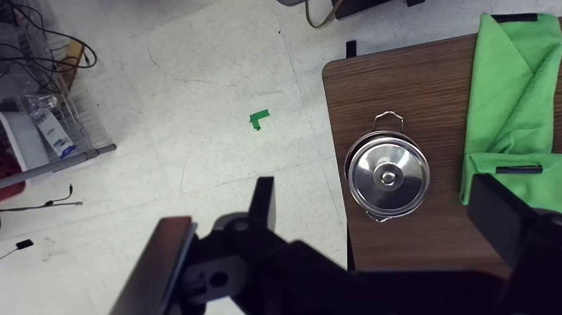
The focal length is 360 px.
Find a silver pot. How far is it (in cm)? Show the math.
Location: (386, 166)
Edge pixels: (365, 135), (409, 213)
Apparent span = sqrt((409 - 365)**2 + (213 - 135)**2) = 90 px
Actual span ~ 11.4 cm
Depth = focal length * actual span / apparent span = 360 * 11.4 / 90 = 45.6 cm
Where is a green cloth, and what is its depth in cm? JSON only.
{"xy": [519, 52], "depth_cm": 40.9}
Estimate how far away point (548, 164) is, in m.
0.410
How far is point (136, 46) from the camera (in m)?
1.314
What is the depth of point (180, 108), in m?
1.338
